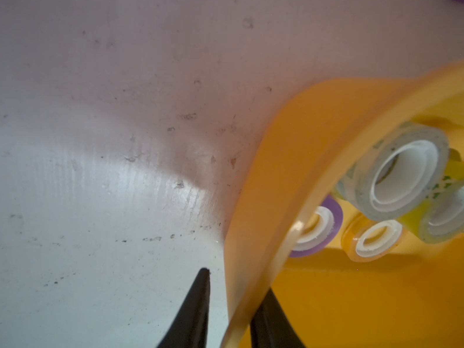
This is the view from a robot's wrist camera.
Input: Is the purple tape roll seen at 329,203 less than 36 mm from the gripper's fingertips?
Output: No.
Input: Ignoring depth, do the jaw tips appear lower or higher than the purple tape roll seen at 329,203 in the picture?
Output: Lower.
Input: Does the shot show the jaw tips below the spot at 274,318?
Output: No.
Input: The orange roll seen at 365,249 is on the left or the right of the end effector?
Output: right
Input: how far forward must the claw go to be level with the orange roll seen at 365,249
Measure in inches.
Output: 2.3
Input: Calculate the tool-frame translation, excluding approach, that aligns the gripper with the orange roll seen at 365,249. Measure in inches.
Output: 4.7 to the right, 1.8 down
